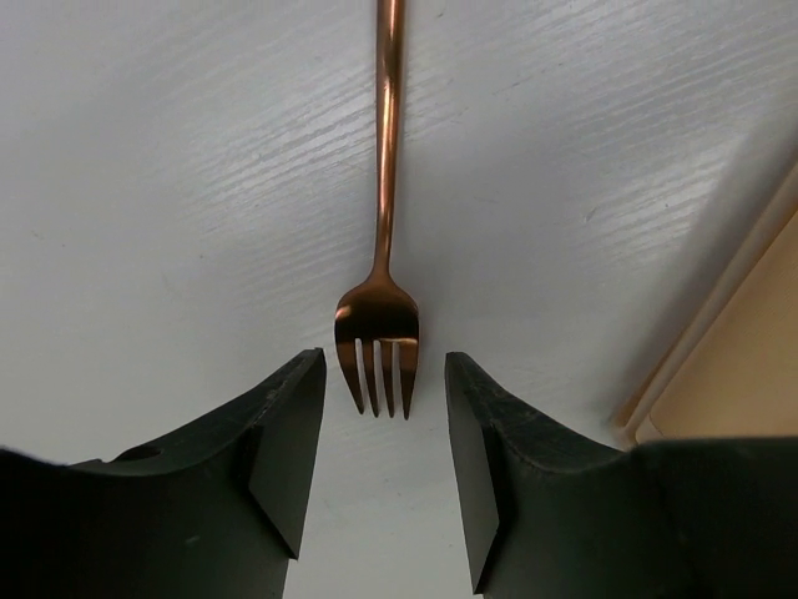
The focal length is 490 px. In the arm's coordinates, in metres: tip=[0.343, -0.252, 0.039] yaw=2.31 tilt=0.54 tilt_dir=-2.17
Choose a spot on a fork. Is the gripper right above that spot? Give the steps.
Fork: at (375, 315)
Spot straight below the gripper: (388, 346)
Error right in the image ≈ -0.003 m
Error up in the image ≈ 0.011 m
Image right, in the arm's axes = (cos(yaw), sin(yaw)) = (cos(2.31), sin(2.31)) = (-0.674, 0.739)
Image up, in the arm's axes = (-sin(yaw), cos(yaw)) = (-0.739, -0.674)
Move = error right × image right + error up × image up = -0.003 × (-0.674, 0.739) + 0.011 × (-0.739, -0.674) = (-0.006, -0.010) m
Goal = tip + move = (0.343, -0.252) + (-0.006, -0.010) = (0.337, -0.262) m
Length of the move = √((-0.006)² + (-0.010)²) = 0.012 m
Lined up (within 0.02 m)? 0.012 < 0.02, so yes
